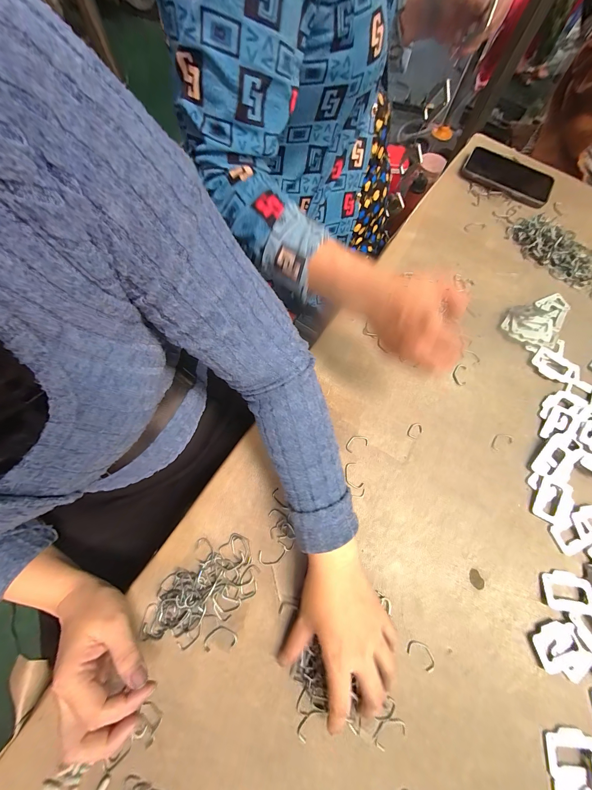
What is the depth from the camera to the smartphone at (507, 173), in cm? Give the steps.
Opposite edges: (466, 160), (549, 194)
Physical size parallel to the image plane ~ 16.9 cm
Apparent size = sqrt((549 - 466)**2 + (194 - 160)**2) = 90 px
Focal length ~ 290 px
Depth = focal length * physical size / apparent size = 290 * 16.9 / 90 = 54.5 cm
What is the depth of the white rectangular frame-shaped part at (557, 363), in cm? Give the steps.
Opposite edges: (532, 366), (578, 366)
Physical size parallel to the image plane ~ 6.7 cm
Apparent size = 578 - 532 = 46 px
Depth = focal length * physical size / apparent size = 290 * 6.7 / 46 = 42.2 cm
